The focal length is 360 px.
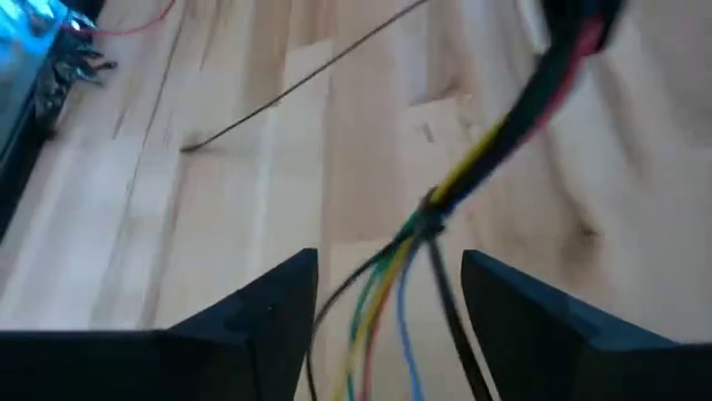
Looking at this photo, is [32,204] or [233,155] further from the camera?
[32,204]

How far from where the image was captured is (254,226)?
0.22m

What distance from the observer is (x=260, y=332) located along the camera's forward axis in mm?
60

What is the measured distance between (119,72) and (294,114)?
0.763 feet

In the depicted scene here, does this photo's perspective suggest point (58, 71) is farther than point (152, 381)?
Yes

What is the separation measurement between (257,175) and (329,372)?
13.1 cm

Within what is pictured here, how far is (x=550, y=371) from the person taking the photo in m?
0.06

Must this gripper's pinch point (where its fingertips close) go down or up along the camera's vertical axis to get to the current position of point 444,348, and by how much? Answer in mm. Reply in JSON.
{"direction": "down", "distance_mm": 45}

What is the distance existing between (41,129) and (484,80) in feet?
1.36

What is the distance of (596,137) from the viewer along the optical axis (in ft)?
0.56

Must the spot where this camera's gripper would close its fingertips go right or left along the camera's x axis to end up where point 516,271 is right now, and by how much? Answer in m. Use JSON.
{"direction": "right", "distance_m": 0.028}

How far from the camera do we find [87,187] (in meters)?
0.30

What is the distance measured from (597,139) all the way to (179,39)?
35.5 centimetres

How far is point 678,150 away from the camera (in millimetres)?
157

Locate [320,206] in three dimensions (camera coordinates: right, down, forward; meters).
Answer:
(-0.022, 0.002, 0.211)

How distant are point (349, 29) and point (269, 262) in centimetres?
17.6

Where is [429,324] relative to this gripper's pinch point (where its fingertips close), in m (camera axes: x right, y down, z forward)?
(0.022, 0.036, 0.055)

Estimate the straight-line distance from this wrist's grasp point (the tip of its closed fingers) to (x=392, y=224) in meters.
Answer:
0.08

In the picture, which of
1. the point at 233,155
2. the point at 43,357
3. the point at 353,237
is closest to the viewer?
the point at 43,357

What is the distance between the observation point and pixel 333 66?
0.833ft

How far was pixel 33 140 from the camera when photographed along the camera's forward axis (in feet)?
1.14

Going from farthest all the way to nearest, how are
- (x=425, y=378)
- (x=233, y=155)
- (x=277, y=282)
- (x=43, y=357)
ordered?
(x=233, y=155)
(x=425, y=378)
(x=277, y=282)
(x=43, y=357)

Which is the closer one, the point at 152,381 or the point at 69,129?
the point at 152,381

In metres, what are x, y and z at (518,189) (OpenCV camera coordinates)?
(0.078, -0.007, 0.175)

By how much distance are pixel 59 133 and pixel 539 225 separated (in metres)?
0.43

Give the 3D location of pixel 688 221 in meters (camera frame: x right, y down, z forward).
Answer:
(0.135, 0.007, 0.146)

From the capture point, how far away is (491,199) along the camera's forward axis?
178 mm
